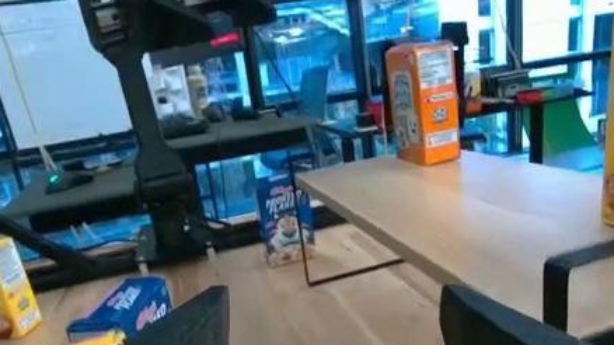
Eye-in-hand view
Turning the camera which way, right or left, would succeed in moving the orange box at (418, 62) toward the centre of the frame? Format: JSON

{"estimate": "right"}

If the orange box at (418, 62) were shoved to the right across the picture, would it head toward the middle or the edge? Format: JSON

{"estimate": "the edge"}

